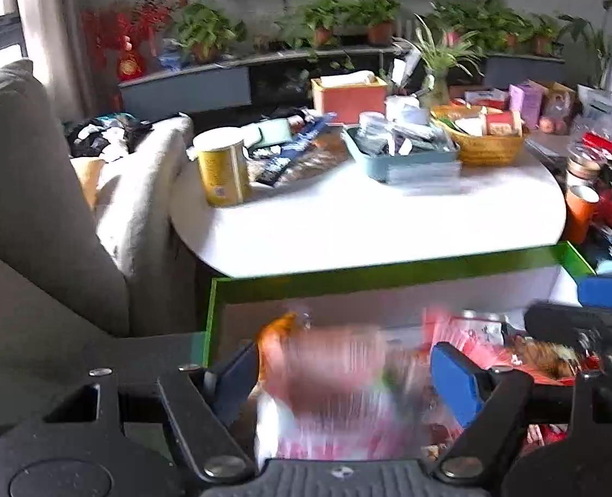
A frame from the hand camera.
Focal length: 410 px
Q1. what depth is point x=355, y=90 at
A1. 0.91 metres

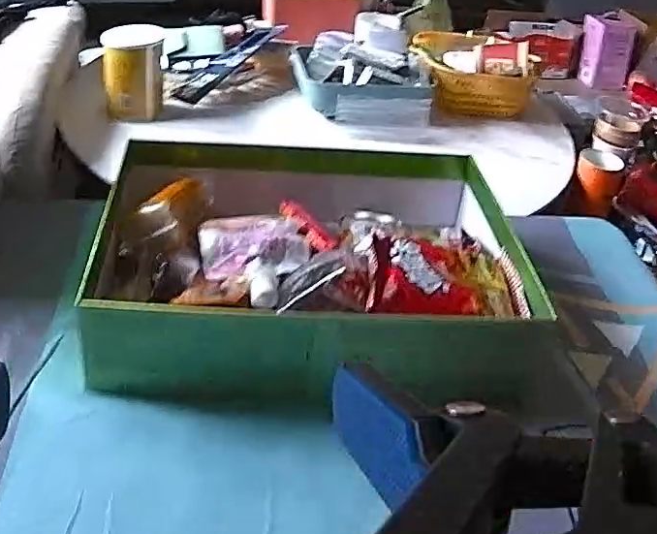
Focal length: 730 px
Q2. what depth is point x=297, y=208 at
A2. 0.54 metres

